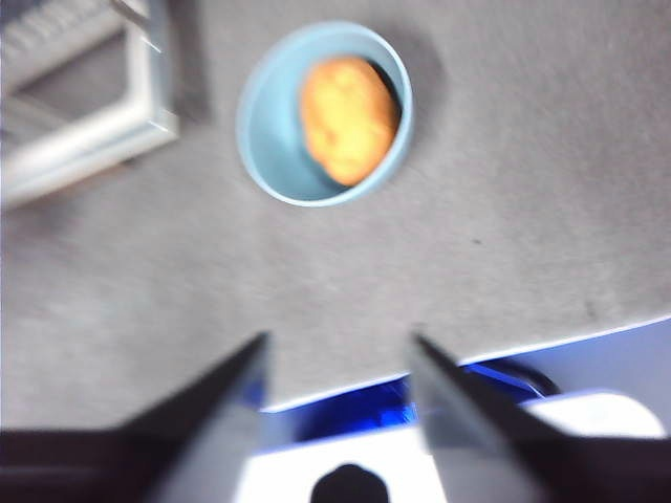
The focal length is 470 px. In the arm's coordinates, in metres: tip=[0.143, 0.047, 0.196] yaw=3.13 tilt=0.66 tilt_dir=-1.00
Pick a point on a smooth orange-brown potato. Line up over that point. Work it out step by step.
Smooth orange-brown potato: at (348, 107)
Going straight down, the gripper lands at: (457, 335)
Error right in the image ≈ -0.053 m
Error up in the image ≈ 0.139 m
Image right, in the arm's axes = (cos(yaw), sin(yaw)) = (cos(3.13), sin(3.13)) = (-1.000, 0.012)
Image up, in the arm's axes = (-sin(yaw), cos(yaw)) = (-0.012, -1.000)
Move = error right * image right + error up * image up = -0.053 * (-1.000, 0.012) + 0.139 * (-0.012, -1.000) = (0.051, -0.140) m
Target = tip + move = (0.143, 0.047) + (0.051, -0.140) = (0.194, -0.093) m
Distance to move = sqrt(0.051^2 + (-0.140)^2) = 0.149 m
Lined up to begin with (within 0.02 m)? 0.149 >= 0.02, so no
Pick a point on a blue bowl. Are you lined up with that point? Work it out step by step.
Blue bowl: at (278, 161)
Going straight down, the gripper lands at: (457, 335)
Error right in the image ≈ -0.120 m
Error up in the image ≈ 0.124 m
Image right, in the arm's axes = (cos(yaw), sin(yaw)) = (cos(3.13), sin(3.13)) = (-1.000, 0.012)
Image up, in the arm's axes = (-sin(yaw), cos(yaw)) = (-0.012, -1.000)
Move = error right * image right + error up * image up = -0.120 * (-1.000, 0.012) + 0.124 * (-0.012, -1.000) = (0.119, -0.125) m
Target = tip + move = (0.143, 0.047) + (0.119, -0.125) = (0.262, -0.078) m
Distance to move = sqrt(0.119^2 + (-0.125)^2) = 0.173 m
Lined up (within 0.02 m)? 0.173 >= 0.02, so no
